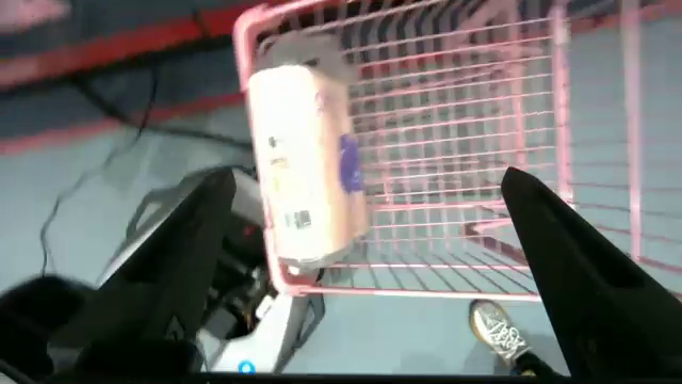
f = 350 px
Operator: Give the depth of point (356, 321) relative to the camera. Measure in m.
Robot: 1.11
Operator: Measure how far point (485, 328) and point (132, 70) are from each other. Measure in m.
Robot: 1.26
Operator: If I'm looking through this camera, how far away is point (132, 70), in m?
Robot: 0.98
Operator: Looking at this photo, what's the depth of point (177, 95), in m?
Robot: 1.00
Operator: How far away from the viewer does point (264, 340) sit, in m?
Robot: 0.93
